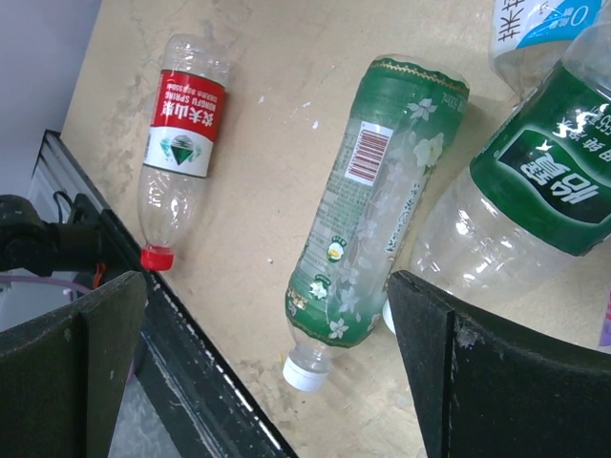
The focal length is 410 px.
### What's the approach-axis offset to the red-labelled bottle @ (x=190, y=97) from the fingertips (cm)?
25

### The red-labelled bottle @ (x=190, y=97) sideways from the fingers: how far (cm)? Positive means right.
-7

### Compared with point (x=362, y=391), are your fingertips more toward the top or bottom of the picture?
top

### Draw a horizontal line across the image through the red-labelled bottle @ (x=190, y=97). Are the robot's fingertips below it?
yes

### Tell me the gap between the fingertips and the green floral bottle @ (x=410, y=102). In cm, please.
14

